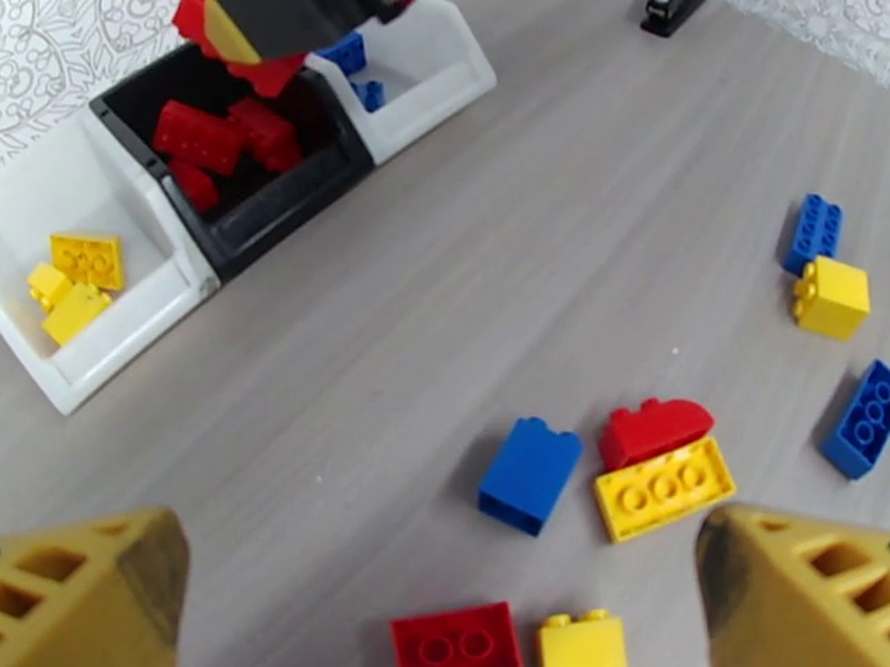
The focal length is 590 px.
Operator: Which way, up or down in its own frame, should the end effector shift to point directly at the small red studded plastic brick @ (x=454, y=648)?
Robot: It's down.
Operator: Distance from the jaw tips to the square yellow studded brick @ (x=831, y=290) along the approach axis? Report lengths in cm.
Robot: Roughly 17.7 centimeters ahead of the tips.
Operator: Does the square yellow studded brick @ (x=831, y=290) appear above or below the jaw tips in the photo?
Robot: In the photo, the square yellow studded brick @ (x=831, y=290) is above the jaw tips.
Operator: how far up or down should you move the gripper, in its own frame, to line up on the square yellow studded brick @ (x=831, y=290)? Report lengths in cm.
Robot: Go 5.3 centimeters down.
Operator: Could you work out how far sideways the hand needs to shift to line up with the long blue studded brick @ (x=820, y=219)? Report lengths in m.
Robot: Just about 0.259 meters to the right.
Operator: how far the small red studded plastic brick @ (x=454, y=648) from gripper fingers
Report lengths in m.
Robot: 0.147 meters away.
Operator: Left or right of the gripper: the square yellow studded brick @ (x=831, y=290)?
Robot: From what I can see, right.
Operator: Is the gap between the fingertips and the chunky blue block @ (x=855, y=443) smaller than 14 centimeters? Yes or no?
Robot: no
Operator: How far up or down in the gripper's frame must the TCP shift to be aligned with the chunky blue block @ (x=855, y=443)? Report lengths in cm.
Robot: Shift 10.2 centimeters down.
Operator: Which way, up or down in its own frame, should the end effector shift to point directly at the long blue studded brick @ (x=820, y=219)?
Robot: It's down in the gripper's frame.
